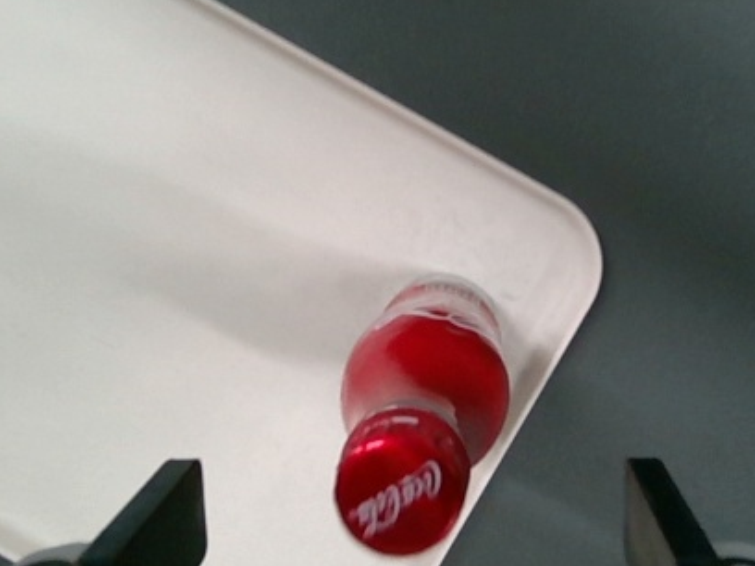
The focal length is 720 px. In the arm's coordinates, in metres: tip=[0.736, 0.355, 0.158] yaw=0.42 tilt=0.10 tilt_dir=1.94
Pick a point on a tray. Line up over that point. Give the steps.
Tray: at (73, 191)
Going straight down, the gripper lands at: (406, 470)
Offset right in the image ~ -0.163 m
Offset up in the image ~ 0.069 m
Image right, in the arm's axes = (cos(yaw), sin(yaw)) = (cos(0.42), sin(0.42)) = (0.913, 0.408)
Image up, in the arm's axes = (-sin(yaw), cos(yaw)) = (-0.408, 0.913)
Move = offset right * image right + offset up * image up = -0.163 * (0.913, 0.408) + 0.069 * (-0.408, 0.913) = (-0.177, -0.004) m
New position = tip + move = (0.736, 0.355) + (-0.177, -0.004) = (0.559, 0.351) m
Distance to move = sqrt((-0.177)**2 + (-0.004)**2) = 0.177 m
Lined up before the move (within 0.02 m)? 0.177 >= 0.02, so no
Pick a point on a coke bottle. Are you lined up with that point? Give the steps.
Coke bottle: at (417, 422)
Going straight down, the gripper lands at: (406, 470)
Offset right in the image ~ 0.002 m
Offset up in the image ~ 0.010 m
Image right, in the arm's axes = (cos(yaw), sin(yaw)) = (cos(0.42), sin(0.42)) = (0.913, 0.408)
Image up, in the arm's axes = (-sin(yaw), cos(yaw)) = (-0.408, 0.913)
Move = offset right * image right + offset up * image up = 0.002 * (0.913, 0.408) + 0.010 * (-0.408, 0.913) = (-0.002, 0.010) m
New position = tip + move = (0.736, 0.355) + (-0.002, 0.010) = (0.734, 0.365) m
Distance to move = sqrt((-0.002)**2 + 0.010**2) = 0.010 m
Lined up (within 0.02 m)? 0.010 < 0.02, so yes
